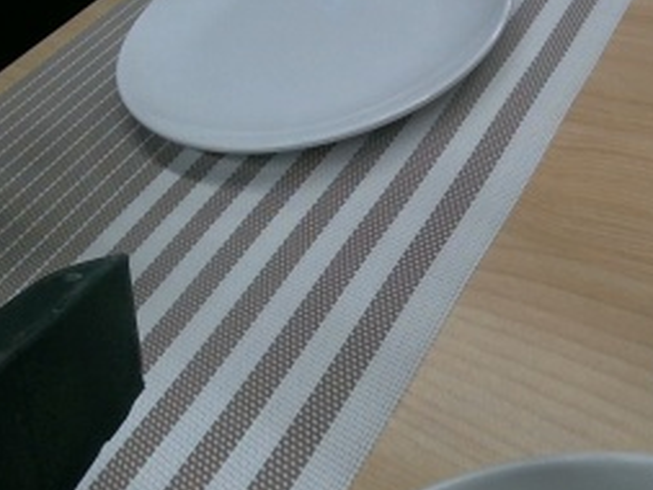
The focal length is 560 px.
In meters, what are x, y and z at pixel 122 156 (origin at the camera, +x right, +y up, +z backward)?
(-0.097, 0.043, -0.276)

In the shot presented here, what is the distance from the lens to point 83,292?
0.244 ft

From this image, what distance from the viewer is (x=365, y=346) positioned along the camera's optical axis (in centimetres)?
18.3

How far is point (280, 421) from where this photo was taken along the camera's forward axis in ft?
0.574

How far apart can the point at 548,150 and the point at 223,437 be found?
0.156 m

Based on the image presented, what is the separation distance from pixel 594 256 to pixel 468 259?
0.042 metres

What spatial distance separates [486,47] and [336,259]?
0.110 meters

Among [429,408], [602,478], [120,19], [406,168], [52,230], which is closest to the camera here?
[602,478]

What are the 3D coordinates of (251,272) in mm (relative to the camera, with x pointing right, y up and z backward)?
(-28, -10, -213)

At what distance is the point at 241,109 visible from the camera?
270 mm

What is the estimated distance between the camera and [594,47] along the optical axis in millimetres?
240

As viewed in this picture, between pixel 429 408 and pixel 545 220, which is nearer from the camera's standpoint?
pixel 429 408

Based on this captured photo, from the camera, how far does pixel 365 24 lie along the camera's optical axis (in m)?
0.288

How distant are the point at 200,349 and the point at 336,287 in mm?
52

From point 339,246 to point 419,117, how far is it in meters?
0.073

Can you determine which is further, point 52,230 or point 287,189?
point 52,230

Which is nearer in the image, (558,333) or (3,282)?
(558,333)

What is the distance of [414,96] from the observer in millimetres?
225

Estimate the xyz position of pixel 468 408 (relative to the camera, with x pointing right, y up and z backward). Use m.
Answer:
(0.042, -0.048, -0.163)

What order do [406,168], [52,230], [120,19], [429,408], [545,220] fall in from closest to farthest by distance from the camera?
[429,408]
[545,220]
[406,168]
[52,230]
[120,19]

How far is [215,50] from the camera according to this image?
30.6 cm

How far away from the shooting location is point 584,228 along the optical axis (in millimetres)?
188

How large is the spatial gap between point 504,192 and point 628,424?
0.091 meters
